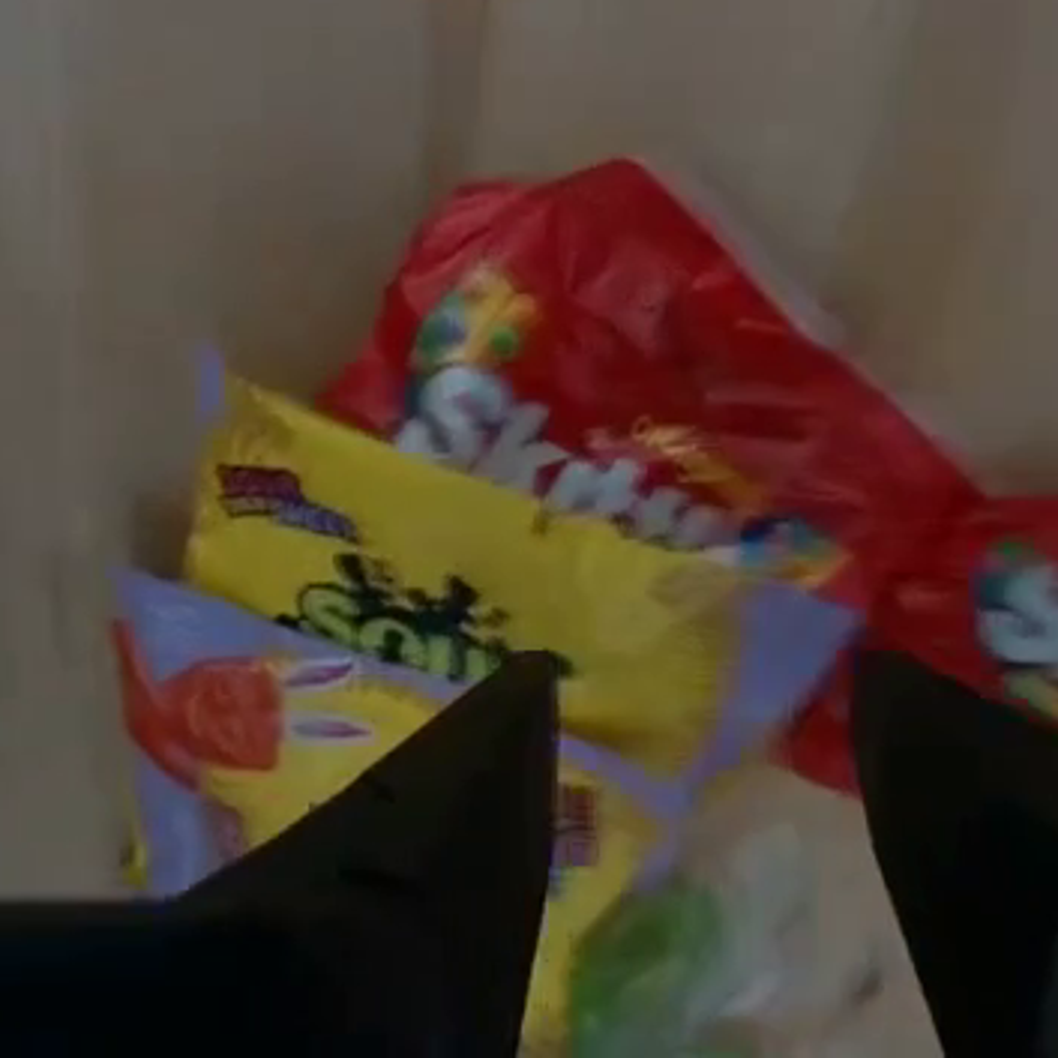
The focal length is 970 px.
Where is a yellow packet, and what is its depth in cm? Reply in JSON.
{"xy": [361, 543], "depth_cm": 10.9}
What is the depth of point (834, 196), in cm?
11.1
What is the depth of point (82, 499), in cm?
12.8
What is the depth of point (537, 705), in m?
0.092
